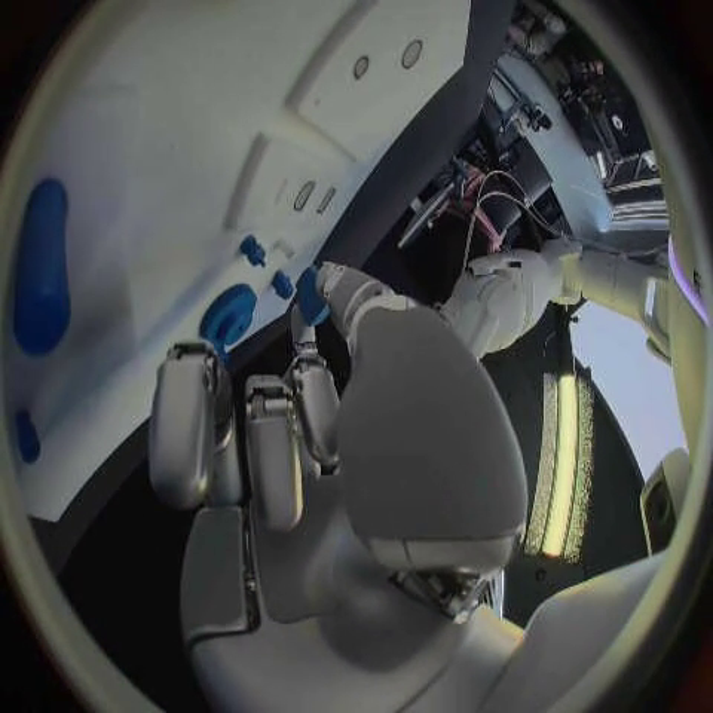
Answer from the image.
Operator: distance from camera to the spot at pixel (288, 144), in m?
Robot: 0.087 meters
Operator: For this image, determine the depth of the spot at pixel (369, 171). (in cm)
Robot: 19.4 centimeters
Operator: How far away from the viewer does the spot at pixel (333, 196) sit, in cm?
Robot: 17.3 centimeters
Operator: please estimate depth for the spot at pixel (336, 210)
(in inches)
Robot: 8.3 inches
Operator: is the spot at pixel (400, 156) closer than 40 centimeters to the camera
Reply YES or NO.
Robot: YES
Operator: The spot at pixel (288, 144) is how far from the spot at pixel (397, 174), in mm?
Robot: 247 millimeters
